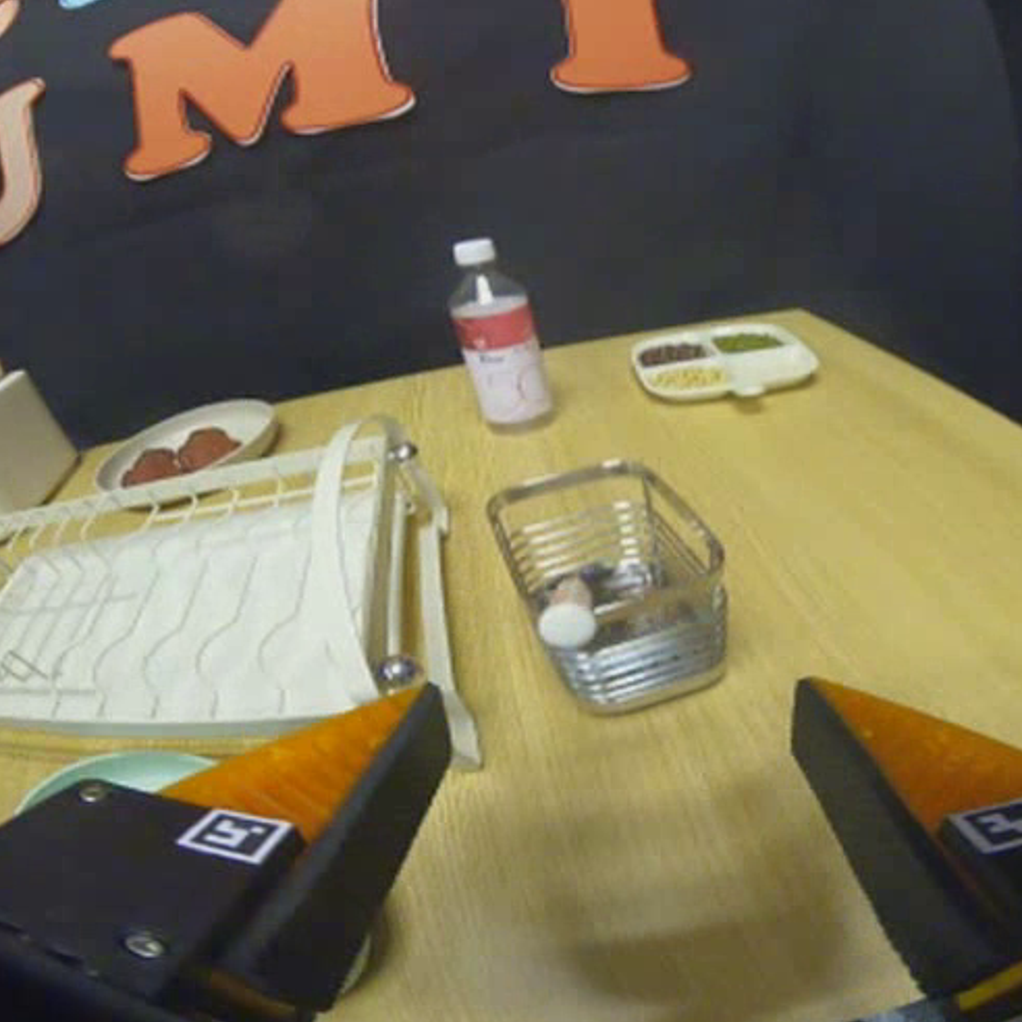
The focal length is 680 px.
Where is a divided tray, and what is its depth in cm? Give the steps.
Position in the image: (723, 362)
Endpoints: (635, 370), (815, 356)
Apparent size = sqrt((815 - 635)^2 + (370 - 356)^2) = 181 px
Physical size ≈ 16.4 cm
Depth = focal length * physical size / apparent size = 680 * 16.4 / 181 = 61.6 cm
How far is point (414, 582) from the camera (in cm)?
38.3
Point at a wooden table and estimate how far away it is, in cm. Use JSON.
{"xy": [910, 566], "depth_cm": 34.5}
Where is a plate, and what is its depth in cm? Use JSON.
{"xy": [121, 771], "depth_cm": 23.3}
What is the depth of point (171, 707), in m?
0.30
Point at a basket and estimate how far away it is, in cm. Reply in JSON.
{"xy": [611, 582], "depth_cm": 34.2}
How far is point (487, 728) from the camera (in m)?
0.29
